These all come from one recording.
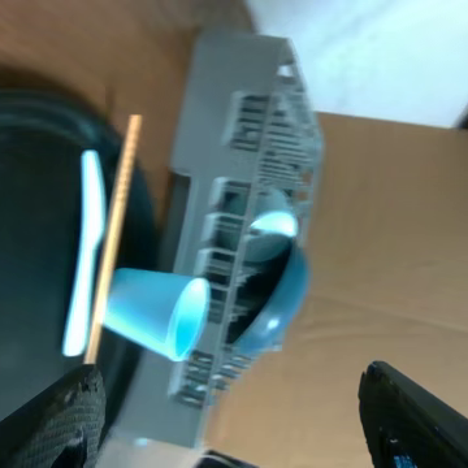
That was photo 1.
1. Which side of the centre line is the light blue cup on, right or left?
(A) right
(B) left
(B) left
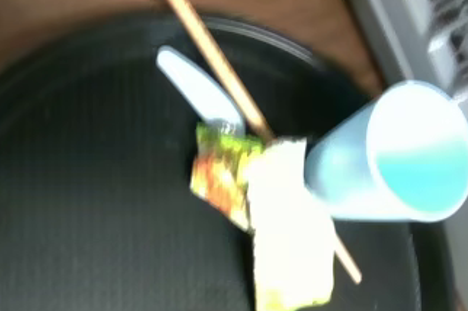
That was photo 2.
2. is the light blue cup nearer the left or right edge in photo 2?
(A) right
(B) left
(A) right
